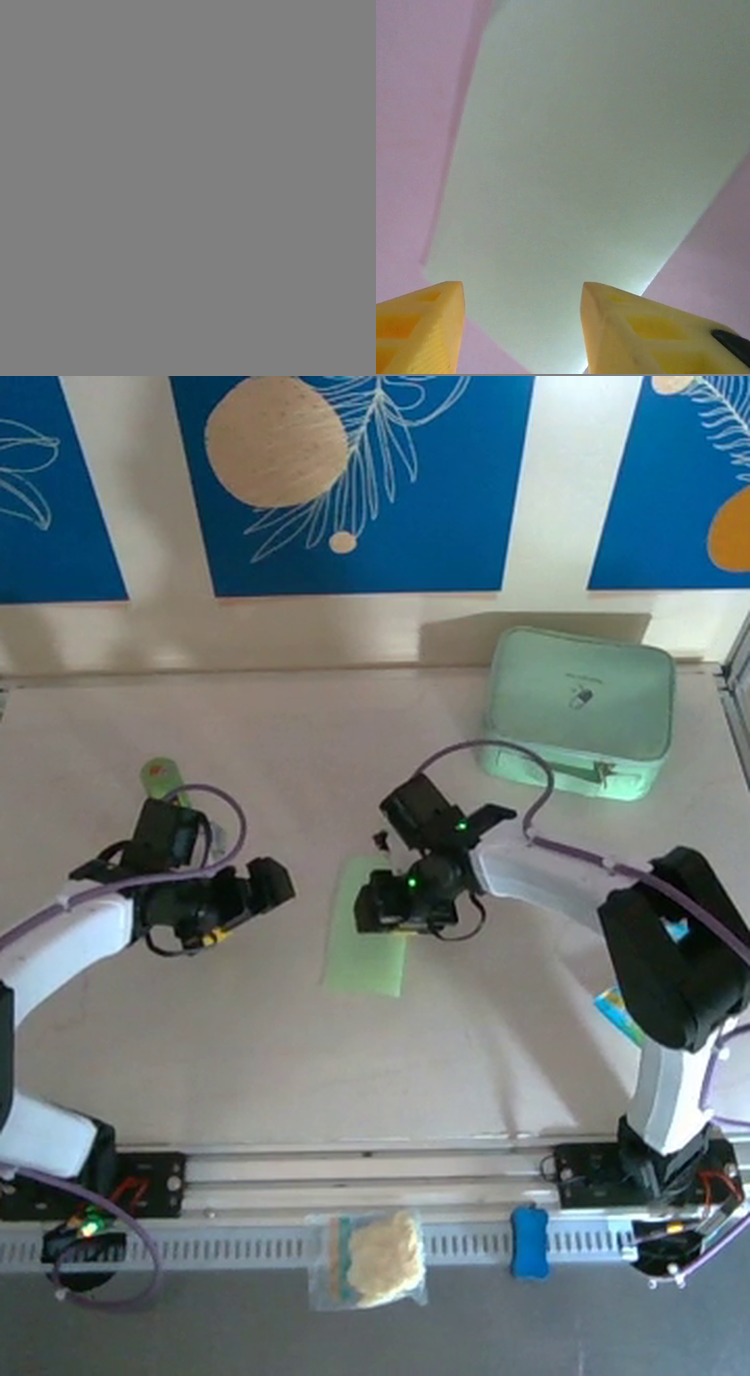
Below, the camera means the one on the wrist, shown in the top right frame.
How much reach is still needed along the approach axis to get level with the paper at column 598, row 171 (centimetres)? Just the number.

3.6

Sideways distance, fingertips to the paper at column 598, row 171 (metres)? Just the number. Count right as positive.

0.028

